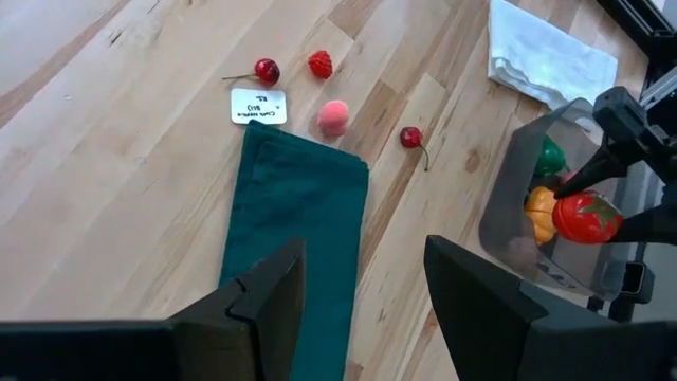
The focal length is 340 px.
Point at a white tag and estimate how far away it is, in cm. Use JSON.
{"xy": [259, 105], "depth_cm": 32.3}
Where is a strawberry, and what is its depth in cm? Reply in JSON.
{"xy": [321, 59], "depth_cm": 33.7}
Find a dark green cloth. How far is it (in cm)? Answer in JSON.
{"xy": [302, 185], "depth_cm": 32.0}
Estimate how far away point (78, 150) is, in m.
0.27
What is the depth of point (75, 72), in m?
0.27
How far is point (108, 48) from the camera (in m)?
0.28
